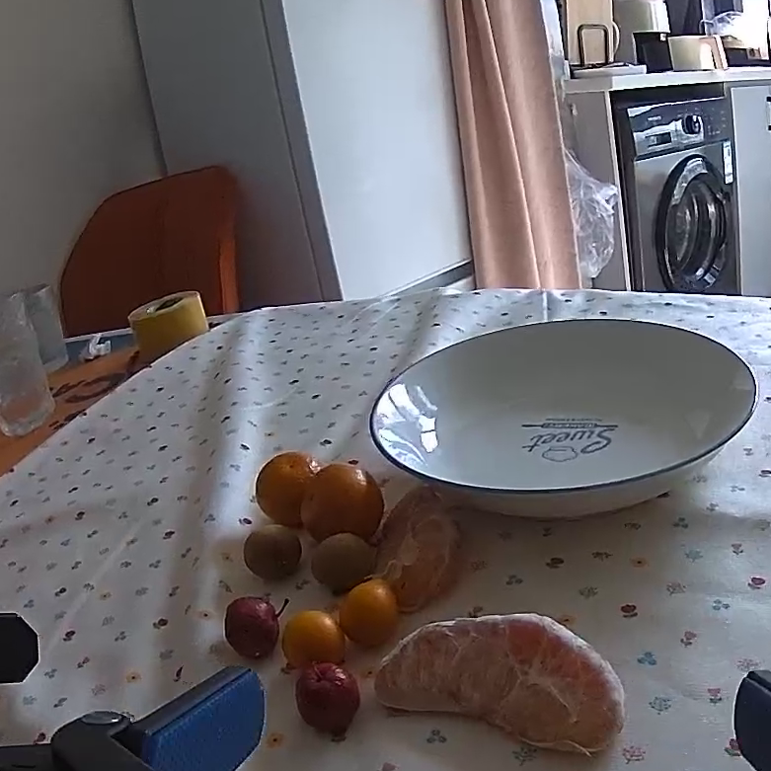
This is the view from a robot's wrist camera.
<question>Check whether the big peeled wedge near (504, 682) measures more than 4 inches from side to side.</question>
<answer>no</answer>
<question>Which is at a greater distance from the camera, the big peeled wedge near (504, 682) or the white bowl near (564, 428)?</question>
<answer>the white bowl</answer>
